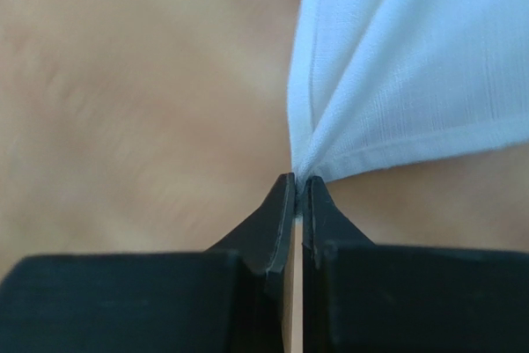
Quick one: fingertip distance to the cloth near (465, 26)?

Around 8.2 cm, I'd say.

